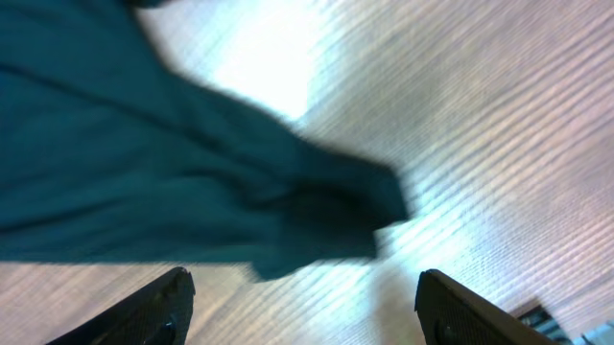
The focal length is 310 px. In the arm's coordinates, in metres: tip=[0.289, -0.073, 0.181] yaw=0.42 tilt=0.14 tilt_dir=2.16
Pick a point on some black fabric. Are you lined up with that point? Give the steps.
Black fabric: at (154, 173)
Spot straight below the gripper: (310, 149)
Error right in the picture ≈ -0.144 m
Error up in the picture ≈ -0.024 m
Picture right, in the arm's axes = (cos(yaw), sin(yaw)) = (cos(0.42), sin(0.42)) = (0.913, 0.408)
Picture up, in the arm's axes = (-sin(yaw), cos(yaw)) = (-0.408, 0.913)
Move = error right · picture right + error up · picture up = -0.144 · (0.913, 0.408) + (-0.024) · (-0.408, 0.913) = (-0.122, -0.081) m
New position = tip + move = (0.289, -0.073) + (-0.122, -0.081) = (0.167, -0.154) m
Length of the move = √((-0.122)² + (-0.081)²) = 0.146 m
Lined up (within 0.02 m)? 0.146 ≥ 0.02, so no
